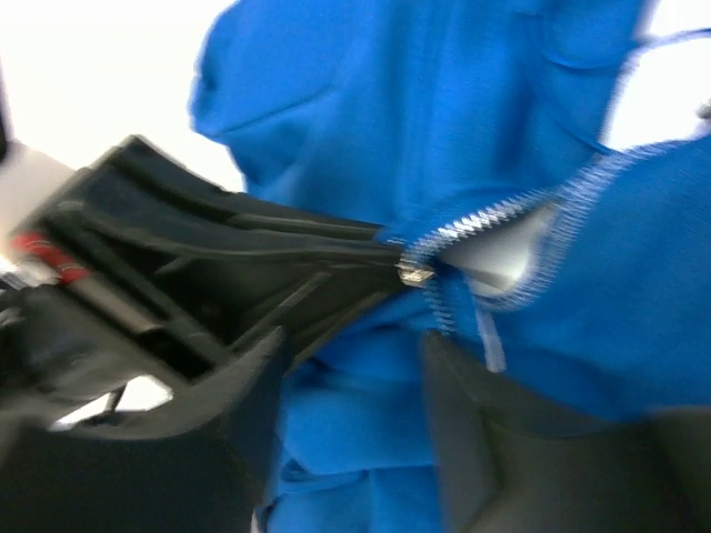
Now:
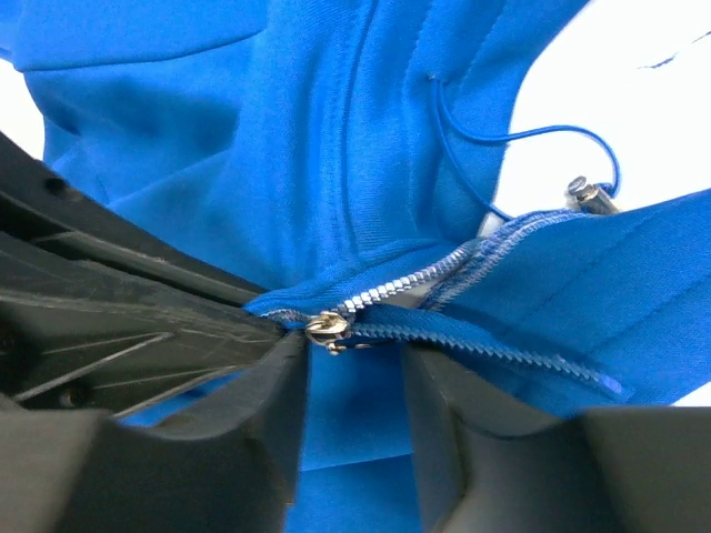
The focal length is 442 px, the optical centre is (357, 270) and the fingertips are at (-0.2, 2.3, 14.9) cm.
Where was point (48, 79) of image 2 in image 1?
[236, 136]
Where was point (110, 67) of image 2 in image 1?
[276, 115]
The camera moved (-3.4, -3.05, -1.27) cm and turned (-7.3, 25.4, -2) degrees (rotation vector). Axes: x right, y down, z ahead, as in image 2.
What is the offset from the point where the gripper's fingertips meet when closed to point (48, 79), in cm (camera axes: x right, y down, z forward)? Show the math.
In image 1: (236, 136)
Lens distortion: small
With the camera's turn undone = (236, 136) rotated by (7.3, -25.4, 2) degrees = (-32, 13)
Disparity in x = -32 - 48 = -80 px
Pixels from centre = -32 - 357 = -389 px
Depth = (focal length * move right - pixels from centre * move ahead) / disparity = (442 * (-3.4) - (-389) * (-1.27)) / (-80) = (-1502.8 - 494.03) / (-80) = -1996.83 / (-80) = 25.0 cm
Right of the camera = (x - centre x) * depth / focal length = (48 - 357) * 25.0 / 442 = -17.5 cm
Down from the camera = (y - centre y) * depth / focal length = (79 - 270) * 25.0 / 442 = -10.8 cm
From the fingertips = (right, down, depth) - fingertips = (-17.5, -10.8, 25.0) - (-0.2, 2.3, 14.9) = (-17.3, -13.1, 10.1) cm
Between the fingers? no
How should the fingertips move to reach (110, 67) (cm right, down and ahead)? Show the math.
In image 1: (276, 115)
Lens distortion: small
With the camera's turn undone = (276, 115) rotated by (7.3, -25.4, 2) degrees = (33, -3)
Disparity in x = 33 - 110 = -77 px
Pixels from centre = 33 - 357 = -324 px
Depth = (focal length * move right - pixels from centre * move ahead) / disparity = (442 * (-3.4) - (-324) * (-1.27)) / (-77) = (-1502.8 - 411.48) / (-77) = -1914.28 / (-77) = 24.9 cm
Right of the camera ≈ -14.1 cm
Down from the camera ≈ -11.5 cm
From the fingertips = (right, down, depth) - fingertips = (-14.1, -11.5, 24.9) - (-0.2, 2.3, 14.9) = (-13.9, -13.8, 10.0) cm
Between the fingers? no
